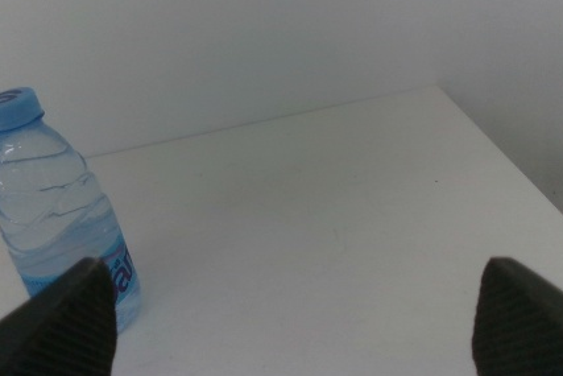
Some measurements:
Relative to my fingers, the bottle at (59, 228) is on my left.
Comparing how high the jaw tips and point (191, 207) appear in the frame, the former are lower.
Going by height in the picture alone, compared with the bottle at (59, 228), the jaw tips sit lower.
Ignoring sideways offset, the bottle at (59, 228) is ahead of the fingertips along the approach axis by 20 cm.
